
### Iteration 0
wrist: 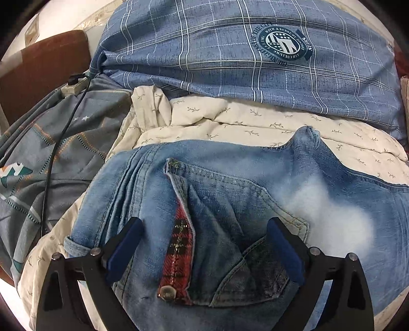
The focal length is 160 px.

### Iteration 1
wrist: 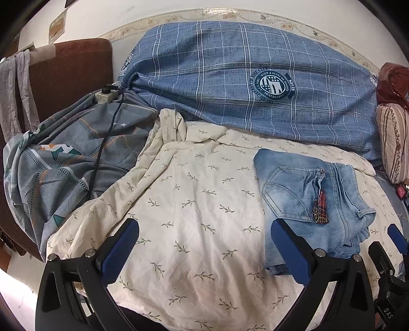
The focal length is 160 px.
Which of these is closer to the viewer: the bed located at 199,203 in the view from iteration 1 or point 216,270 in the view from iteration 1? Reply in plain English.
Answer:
Point 216,270 in the view from iteration 1 sits closer.
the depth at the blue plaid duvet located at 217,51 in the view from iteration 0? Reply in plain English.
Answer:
Approximately 26.5 centimeters.
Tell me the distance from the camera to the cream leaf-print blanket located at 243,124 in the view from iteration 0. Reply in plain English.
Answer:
That's 28.3 centimeters.
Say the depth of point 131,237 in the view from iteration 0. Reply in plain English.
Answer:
8.9 centimeters or so.
